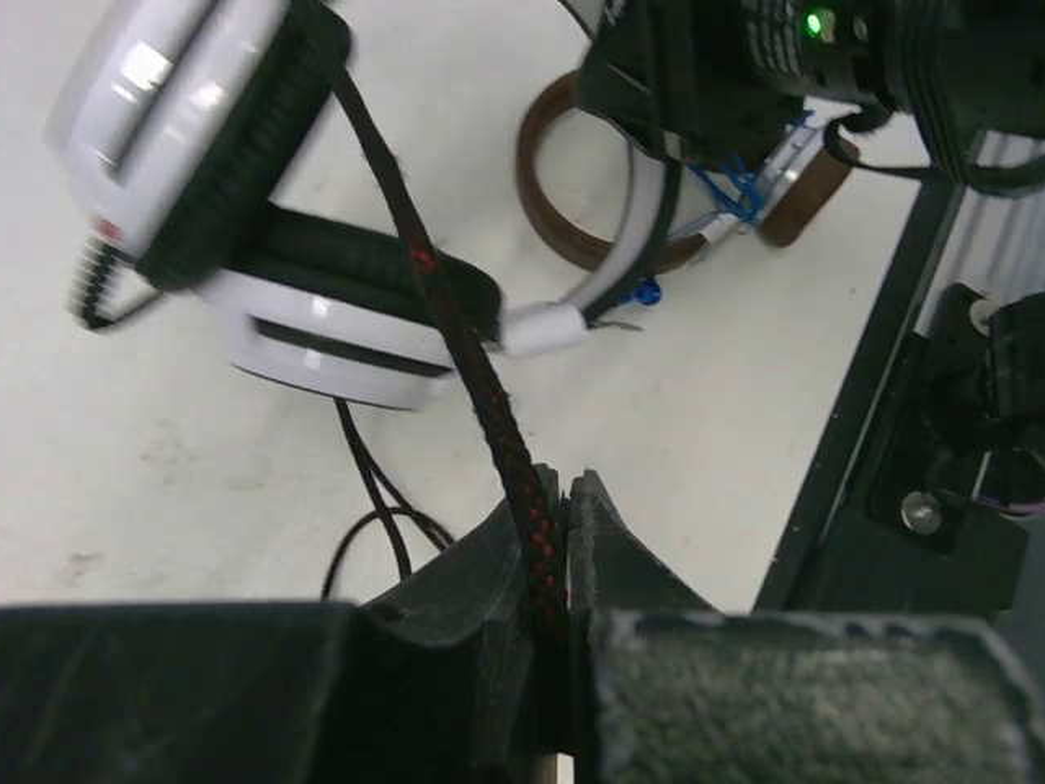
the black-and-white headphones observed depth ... 0.197 m.
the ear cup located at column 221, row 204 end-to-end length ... 0.087 m.
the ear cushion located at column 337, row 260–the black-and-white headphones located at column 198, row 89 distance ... 0.059 m.
